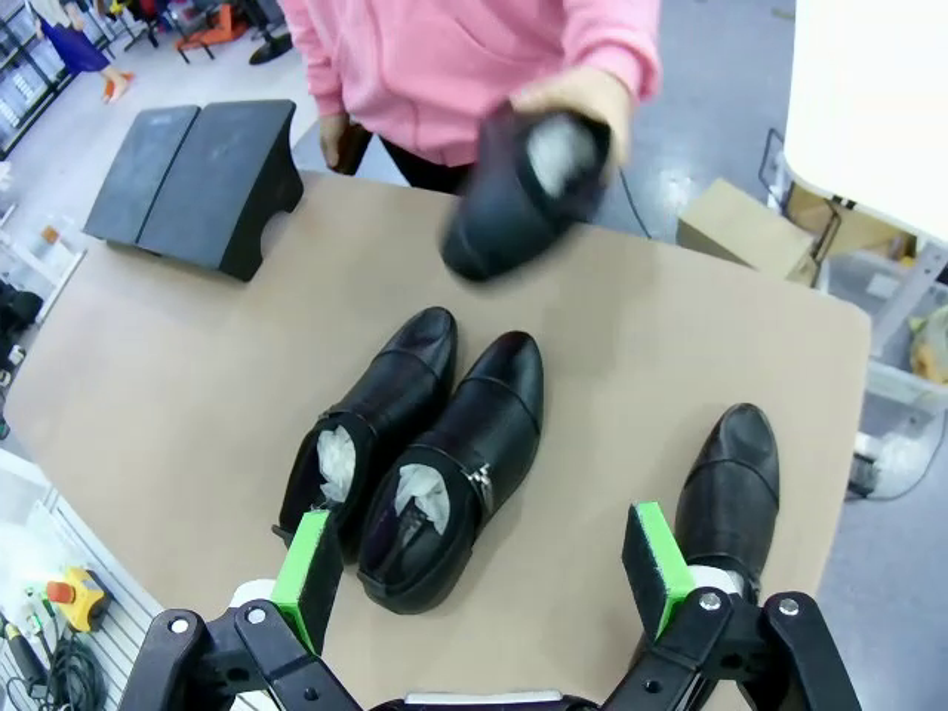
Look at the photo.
- Toward which side of the frame must the textured black shoe at pixel column 729, row 502 be moved to get to the buckled black dress shoe at pixel column 476, row 455? Say left or right.
= left
- Please say whether the buckled black dress shoe at pixel column 476, row 455 is narrow enough for gripper fingers that open to 20 cm. Answer yes or no.
= yes
